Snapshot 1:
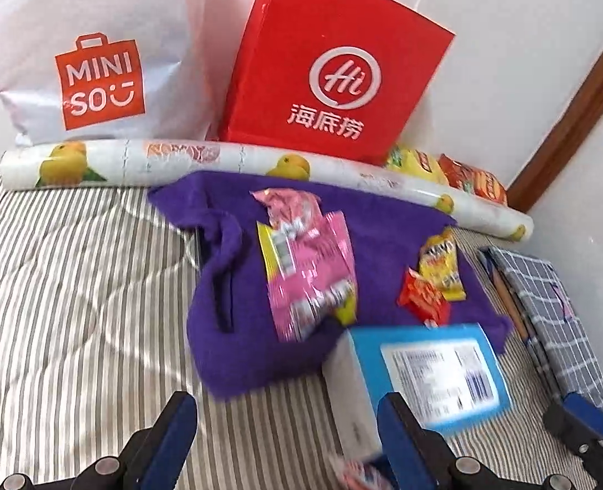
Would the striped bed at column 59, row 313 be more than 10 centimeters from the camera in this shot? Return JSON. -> {"answer": true}
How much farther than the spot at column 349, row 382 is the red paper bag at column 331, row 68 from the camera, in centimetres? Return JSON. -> {"answer_cm": 14}
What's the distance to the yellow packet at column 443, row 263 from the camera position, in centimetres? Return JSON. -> {"answer_cm": 37}
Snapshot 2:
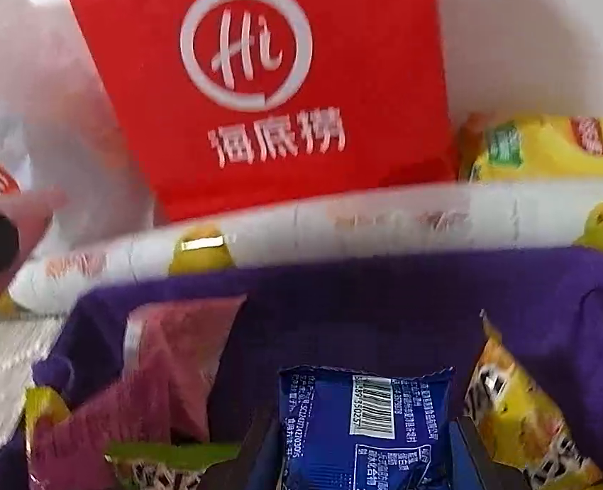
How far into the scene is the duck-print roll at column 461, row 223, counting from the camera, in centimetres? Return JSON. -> {"answer_cm": 22}
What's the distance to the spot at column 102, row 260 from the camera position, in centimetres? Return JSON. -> {"answer_cm": 30}
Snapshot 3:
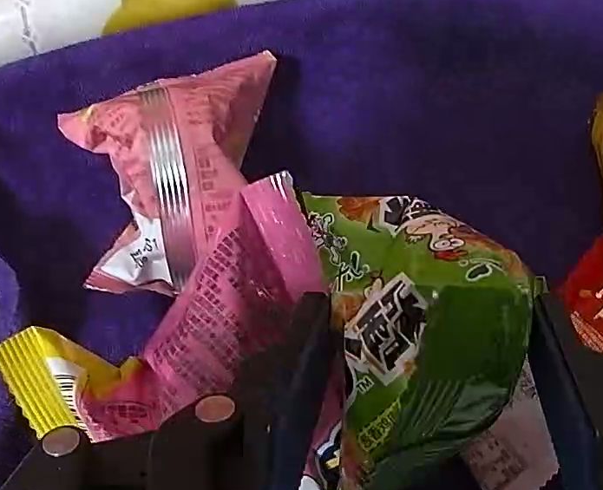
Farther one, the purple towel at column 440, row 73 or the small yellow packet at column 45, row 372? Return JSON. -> {"answer": "purple towel"}
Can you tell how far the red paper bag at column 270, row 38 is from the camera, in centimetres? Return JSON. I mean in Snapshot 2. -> {"answer_cm": 24}
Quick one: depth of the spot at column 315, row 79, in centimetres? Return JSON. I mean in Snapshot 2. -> {"answer_cm": 25}
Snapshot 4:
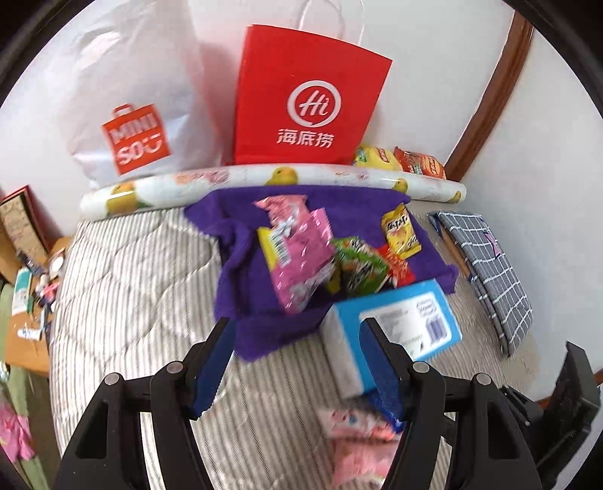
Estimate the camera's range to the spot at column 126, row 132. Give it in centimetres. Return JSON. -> {"answer_cm": 21}
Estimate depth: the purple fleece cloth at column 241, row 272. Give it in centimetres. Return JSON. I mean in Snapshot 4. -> {"answer_cm": 26}
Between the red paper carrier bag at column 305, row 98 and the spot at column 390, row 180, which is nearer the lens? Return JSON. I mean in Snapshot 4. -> {"answer": "red paper carrier bag at column 305, row 98"}
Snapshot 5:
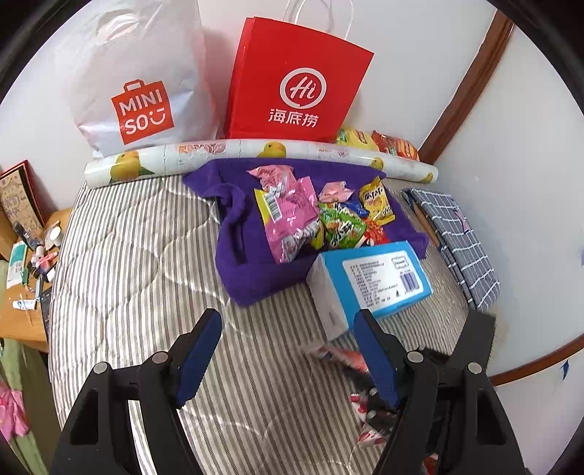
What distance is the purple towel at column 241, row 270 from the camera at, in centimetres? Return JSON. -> {"answer_cm": 23}
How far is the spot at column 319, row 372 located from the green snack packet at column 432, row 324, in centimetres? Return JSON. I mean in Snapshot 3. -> {"answer_cm": 3}
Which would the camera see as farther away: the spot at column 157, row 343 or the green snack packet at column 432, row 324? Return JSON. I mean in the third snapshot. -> {"answer": "spot at column 157, row 343"}
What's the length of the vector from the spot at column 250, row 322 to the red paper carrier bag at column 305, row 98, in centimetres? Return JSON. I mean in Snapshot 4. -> {"answer_cm": 32}
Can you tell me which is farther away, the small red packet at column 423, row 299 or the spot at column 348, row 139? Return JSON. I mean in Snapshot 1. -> {"answer": "spot at column 348, row 139"}
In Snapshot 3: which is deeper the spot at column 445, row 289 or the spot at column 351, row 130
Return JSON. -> {"answer": "spot at column 351, row 130"}
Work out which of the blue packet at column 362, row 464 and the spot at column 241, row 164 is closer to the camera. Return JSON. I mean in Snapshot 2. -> {"answer": "blue packet at column 362, row 464"}
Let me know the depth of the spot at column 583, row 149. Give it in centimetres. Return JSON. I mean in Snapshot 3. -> {"answer_cm": 20}
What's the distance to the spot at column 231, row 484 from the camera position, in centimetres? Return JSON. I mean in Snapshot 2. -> {"answer_cm": 8}
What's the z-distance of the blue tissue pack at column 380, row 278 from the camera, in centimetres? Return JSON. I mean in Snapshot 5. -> {"answer_cm": 24}
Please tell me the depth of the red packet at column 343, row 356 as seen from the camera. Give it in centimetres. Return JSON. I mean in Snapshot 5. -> {"answer_cm": 23}
